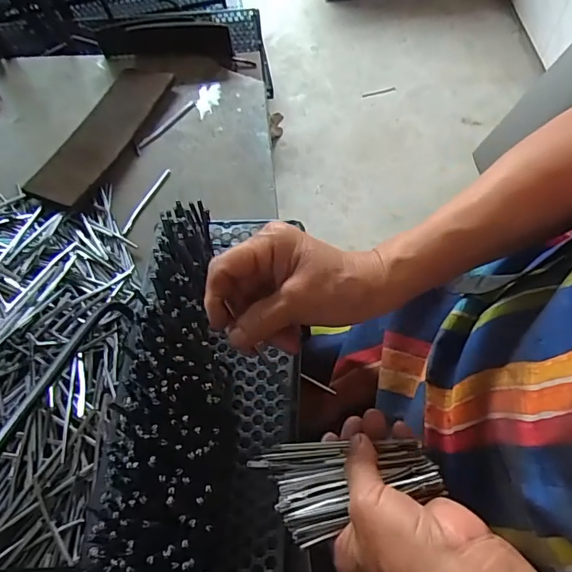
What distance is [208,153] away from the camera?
0.62m

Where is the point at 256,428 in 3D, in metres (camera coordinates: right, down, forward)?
(-0.022, 0.110, 0.369)

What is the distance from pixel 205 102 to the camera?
66.5 centimetres

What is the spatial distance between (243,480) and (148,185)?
0.40 metres

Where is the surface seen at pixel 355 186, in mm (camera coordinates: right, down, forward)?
(178, -255, 1231)

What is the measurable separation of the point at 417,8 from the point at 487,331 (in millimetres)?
1584

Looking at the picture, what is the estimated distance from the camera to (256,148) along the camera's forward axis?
0.62 meters

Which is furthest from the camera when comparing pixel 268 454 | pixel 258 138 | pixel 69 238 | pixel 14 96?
pixel 14 96

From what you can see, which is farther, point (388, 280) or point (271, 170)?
point (271, 170)

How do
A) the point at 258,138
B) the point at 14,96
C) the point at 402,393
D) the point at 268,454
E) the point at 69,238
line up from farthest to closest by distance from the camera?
the point at 14,96 > the point at 258,138 > the point at 69,238 > the point at 402,393 > the point at 268,454

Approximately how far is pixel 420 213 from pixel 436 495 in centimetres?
98.4

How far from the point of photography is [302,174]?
1.27 m

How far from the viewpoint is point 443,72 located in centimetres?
143.0

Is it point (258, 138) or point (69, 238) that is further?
point (258, 138)

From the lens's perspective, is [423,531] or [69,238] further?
[69,238]

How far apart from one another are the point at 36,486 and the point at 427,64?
4.917ft

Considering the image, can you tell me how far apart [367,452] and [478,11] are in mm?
1704

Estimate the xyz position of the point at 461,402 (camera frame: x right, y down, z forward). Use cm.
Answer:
(13.5, 9.0, 36.8)

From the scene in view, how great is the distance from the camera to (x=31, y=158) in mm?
624

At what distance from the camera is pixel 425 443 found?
1.235 ft

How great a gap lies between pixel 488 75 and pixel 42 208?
52.11 inches

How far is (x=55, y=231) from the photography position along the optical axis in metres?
0.55

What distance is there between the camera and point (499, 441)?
0.30 metres
